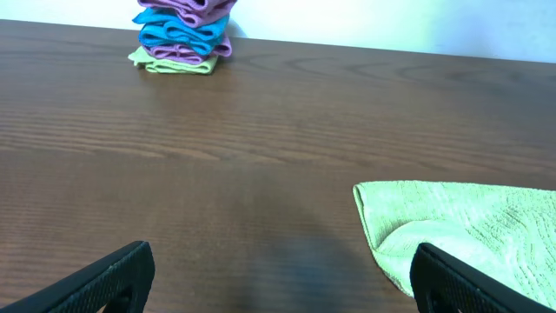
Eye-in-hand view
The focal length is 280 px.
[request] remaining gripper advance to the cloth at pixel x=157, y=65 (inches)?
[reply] About 15.1 in
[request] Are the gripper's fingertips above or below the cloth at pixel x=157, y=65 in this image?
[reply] Below
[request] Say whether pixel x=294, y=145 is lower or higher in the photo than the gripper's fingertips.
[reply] Higher
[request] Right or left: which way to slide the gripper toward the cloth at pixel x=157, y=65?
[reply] Left
